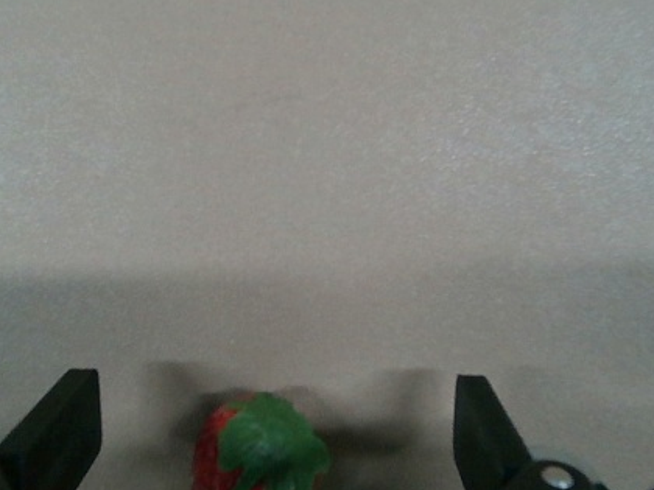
How far back from the lens is the strawberry (centimetres)? No need to be exact. -> Around 13 cm.
